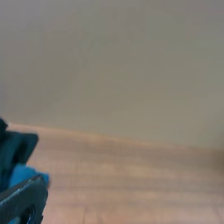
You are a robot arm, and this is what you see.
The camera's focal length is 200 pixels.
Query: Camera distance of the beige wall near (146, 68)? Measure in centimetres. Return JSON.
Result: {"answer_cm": 59.2}
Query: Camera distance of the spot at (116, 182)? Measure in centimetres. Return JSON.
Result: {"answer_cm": 55.4}
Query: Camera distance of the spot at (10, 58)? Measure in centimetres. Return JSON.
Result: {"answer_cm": 55.9}
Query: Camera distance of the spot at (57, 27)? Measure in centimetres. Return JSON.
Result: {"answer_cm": 52.2}
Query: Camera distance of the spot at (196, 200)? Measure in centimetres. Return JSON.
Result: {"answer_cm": 56.0}
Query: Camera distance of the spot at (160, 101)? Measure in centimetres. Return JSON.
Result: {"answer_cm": 66.2}
